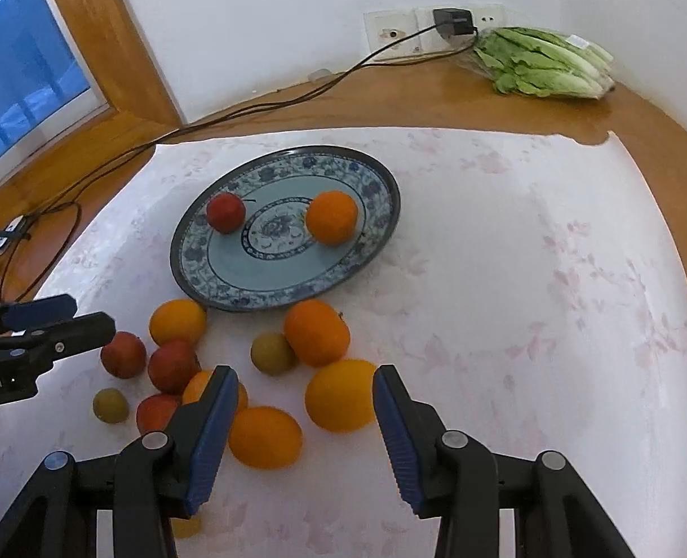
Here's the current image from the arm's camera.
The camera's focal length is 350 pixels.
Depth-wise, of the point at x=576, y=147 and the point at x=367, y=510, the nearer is the point at x=367, y=510.
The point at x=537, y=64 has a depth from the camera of 13.2 inches.
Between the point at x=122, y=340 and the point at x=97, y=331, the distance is 1.8 inches.
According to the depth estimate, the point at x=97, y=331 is 5.8 inches from the camera.
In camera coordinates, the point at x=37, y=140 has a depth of 18.5 inches.
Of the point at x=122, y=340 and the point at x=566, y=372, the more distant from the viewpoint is the point at x=122, y=340.
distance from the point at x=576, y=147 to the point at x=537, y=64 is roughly 6.2 inches
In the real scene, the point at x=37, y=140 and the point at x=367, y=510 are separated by 32.7 inches, point to point.
